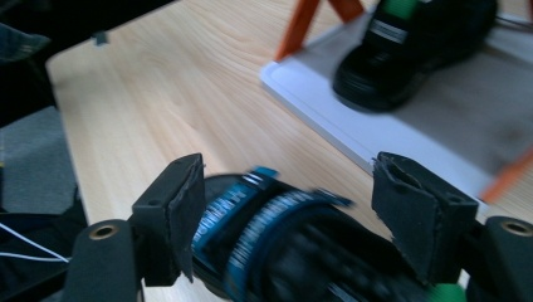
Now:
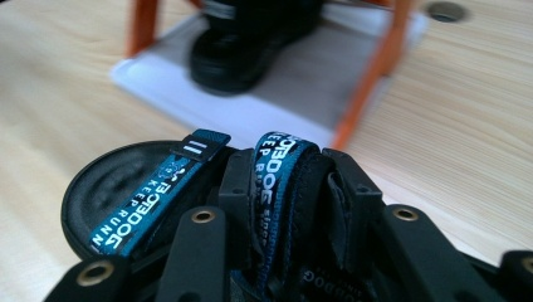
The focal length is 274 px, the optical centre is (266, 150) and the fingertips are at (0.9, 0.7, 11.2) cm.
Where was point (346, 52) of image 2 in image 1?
[511, 86]
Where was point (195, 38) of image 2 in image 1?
[346, 52]
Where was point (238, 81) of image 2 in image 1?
[384, 100]
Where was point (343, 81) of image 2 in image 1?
[505, 119]
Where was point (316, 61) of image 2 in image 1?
[471, 90]
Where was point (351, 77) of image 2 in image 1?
[516, 116]
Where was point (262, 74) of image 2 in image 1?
[408, 97]
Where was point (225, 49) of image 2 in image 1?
[374, 67]
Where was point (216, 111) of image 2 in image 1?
[356, 126]
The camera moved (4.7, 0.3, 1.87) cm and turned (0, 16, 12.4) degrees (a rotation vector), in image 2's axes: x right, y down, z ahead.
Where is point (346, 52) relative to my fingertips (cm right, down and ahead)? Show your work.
Same point in image 1: (511, 86)
Lens distortion: small
With the camera's turn undone = (511, 86) rotated by (0, -16, -12.4) degrees = (384, 61)
Parallax in x = 384 - 346 = 38 px
Pixels from centre = 384 - 266 = 118 px
Depth = (focal length * move right - pixels from centre * move ahead) / parallax = (274 * 4.7 - 118 * 1.87) / 38 = (1287.8 - 220.66) / 38 = 1067.14 / 38 = 28.1 cm
Right of the camera = (x - centre x) * depth / focal length = (346 - 266) * 28.1 / 274 = 8.2 cm
Down from the camera = (y - centre y) * depth / focal length = (52 - 150) * 28.1 / 274 = -10.1 cm
From the fingertips = (right, down, depth) - fingertips = (8.2, -10.1, 28.1) - (0.9, 0.7, 11.2) = (7.3, -10.8, 16.9) cm
Between the fingers? no
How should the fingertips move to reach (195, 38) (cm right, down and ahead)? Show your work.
Same point in image 1: (346, 52)
Lens distortion: small
With the camera's turn undone = (346, 52) rotated by (0, -16, -12.4) degrees = (246, 49)
Parallax in x = 246 - 195 = 51 px
Pixels from centre = 246 - 266 = -20 px
Depth = (focal length * move right - pixels from centre * move ahead) / parallax = (274 * 4.7 - (-20) * 1.87) / 51 = (1287.8 - (-37.4)) / 51 = 1325.2 / 51 = 26.0 cm
Right of the camera = (x - centre x) * depth / focal length = (195 - 266) * 26.0 / 274 = -6.7 cm
Down from the camera = (y - centre y) * depth / focal length = (38 - 150) * 26.0 / 274 = -10.6 cm
From the fingertips = (right, down, depth) - fingertips = (-6.7, -10.6, 26.0) - (0.9, 0.7, 11.2) = (-7.6, -11.3, 14.8) cm
Between the fingers? no
